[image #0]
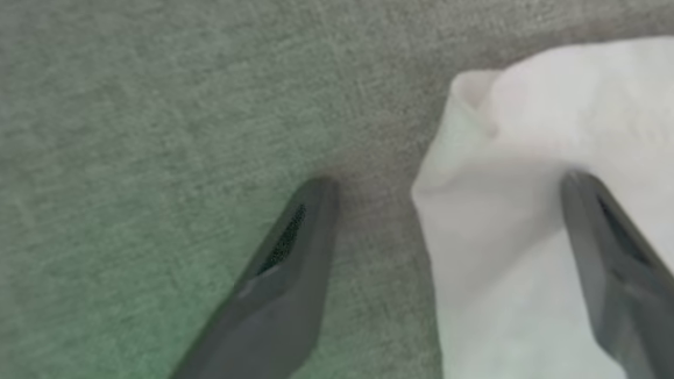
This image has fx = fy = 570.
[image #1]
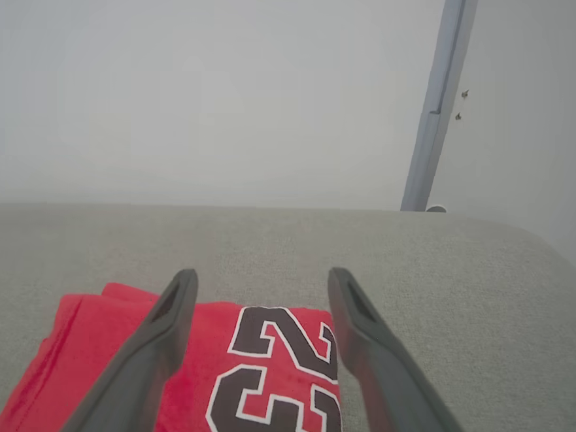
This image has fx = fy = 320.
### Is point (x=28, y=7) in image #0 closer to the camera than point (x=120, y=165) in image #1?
yes

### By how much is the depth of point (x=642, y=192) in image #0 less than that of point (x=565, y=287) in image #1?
0.22m

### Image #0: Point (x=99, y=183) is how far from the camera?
0.12m

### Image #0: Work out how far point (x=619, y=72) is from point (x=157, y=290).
0.10m

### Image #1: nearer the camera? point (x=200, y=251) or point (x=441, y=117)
point (x=200, y=251)

